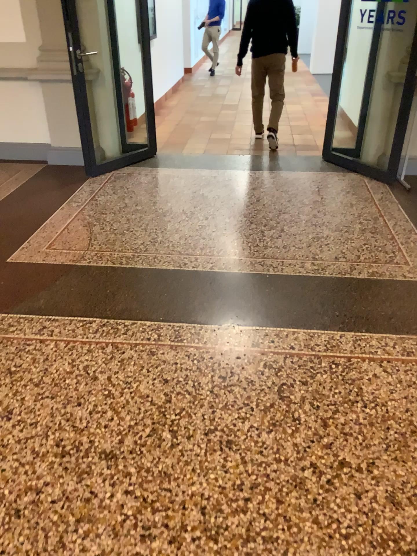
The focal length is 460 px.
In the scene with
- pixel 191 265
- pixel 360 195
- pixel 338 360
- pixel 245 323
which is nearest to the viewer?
pixel 338 360

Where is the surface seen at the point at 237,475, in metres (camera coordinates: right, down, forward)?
(0.10, 0.71, 1.61)

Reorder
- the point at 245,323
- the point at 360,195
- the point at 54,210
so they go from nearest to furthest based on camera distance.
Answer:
1. the point at 245,323
2. the point at 54,210
3. the point at 360,195

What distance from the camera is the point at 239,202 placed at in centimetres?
381

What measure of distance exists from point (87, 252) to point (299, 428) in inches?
74.0

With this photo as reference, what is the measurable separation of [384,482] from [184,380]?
87cm

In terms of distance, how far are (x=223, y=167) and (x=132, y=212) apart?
1.33m

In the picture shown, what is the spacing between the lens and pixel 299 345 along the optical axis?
2223mm

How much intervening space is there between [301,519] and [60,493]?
805 millimetres

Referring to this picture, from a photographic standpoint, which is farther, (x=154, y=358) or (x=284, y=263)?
(x=284, y=263)

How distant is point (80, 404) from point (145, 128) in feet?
11.6

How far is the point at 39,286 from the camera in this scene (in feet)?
8.82

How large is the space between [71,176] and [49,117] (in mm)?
713

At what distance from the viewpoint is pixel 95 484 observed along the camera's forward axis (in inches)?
62.1

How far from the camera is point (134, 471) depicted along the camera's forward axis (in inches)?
63.9

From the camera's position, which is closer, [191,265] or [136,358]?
[136,358]

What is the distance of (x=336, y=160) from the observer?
4.68 m

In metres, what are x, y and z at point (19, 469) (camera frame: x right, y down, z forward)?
(-0.67, 0.70, 1.64)

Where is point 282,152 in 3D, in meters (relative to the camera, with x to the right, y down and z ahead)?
(0.81, -1.30, 4.99)

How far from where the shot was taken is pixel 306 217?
355 centimetres

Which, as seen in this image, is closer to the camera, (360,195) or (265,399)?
(265,399)

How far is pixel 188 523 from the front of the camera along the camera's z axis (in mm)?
1459

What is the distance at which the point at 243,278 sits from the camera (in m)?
2.76
